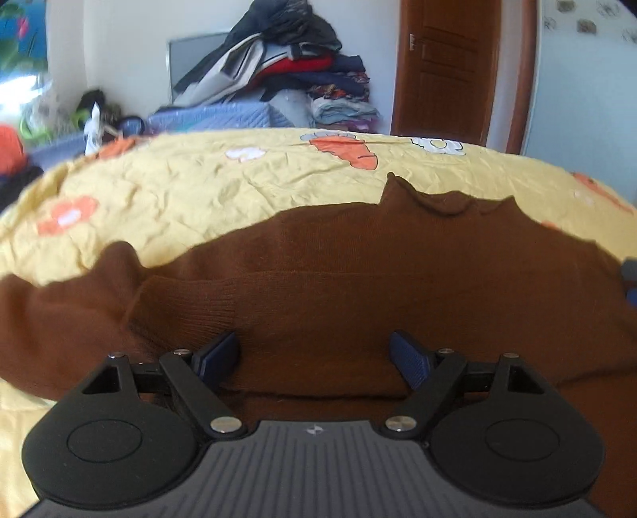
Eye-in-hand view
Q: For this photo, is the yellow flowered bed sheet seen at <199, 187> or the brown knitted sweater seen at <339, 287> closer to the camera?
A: the brown knitted sweater
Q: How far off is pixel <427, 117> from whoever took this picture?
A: 2038 mm
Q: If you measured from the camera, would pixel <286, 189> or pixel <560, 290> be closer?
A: pixel <560, 290>
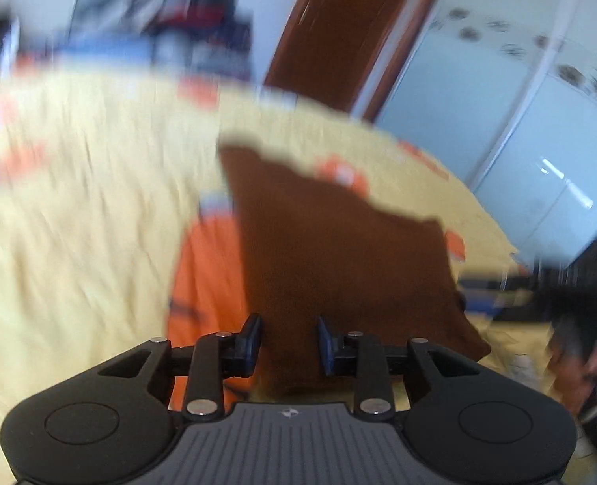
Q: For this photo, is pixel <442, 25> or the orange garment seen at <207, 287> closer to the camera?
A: the orange garment seen at <207, 287>
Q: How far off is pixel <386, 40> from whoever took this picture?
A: 2102 mm
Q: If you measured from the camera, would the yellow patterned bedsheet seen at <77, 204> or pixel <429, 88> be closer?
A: the yellow patterned bedsheet seen at <77, 204>
